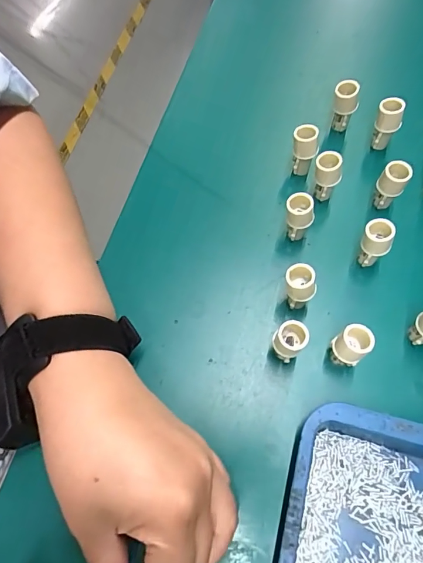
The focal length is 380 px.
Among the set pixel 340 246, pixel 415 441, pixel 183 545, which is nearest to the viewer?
pixel 183 545

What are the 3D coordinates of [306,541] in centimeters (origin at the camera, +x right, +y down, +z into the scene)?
(5.3, 14.7, 21.7)

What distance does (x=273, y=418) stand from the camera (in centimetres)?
25.6

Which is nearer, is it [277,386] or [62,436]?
[62,436]

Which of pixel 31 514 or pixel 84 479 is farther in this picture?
pixel 31 514

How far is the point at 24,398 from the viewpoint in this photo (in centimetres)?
22.9

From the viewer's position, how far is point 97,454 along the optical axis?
0.609 ft

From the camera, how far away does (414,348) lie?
0.883 ft

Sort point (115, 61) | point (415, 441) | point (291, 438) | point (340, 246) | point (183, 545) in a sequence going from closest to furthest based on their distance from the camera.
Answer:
point (183, 545) < point (415, 441) < point (291, 438) < point (340, 246) < point (115, 61)

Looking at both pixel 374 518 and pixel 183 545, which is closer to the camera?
pixel 183 545

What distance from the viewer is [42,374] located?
0.671ft

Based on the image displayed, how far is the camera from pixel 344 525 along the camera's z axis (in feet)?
0.740

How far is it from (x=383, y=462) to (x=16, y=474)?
0.235 metres

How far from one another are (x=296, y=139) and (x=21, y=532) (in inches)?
12.99

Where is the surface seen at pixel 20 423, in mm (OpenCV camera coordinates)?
(-114, 85, 229)

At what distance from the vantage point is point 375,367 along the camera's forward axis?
10.63 inches

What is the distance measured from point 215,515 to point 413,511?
11.8 centimetres

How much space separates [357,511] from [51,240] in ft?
0.811

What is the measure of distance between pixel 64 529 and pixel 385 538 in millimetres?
194

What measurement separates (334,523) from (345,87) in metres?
0.317

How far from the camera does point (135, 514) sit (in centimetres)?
17.5

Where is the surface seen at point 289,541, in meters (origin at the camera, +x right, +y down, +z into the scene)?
(0.042, 0.141, 0.208)

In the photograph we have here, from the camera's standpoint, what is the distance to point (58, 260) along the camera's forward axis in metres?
0.235
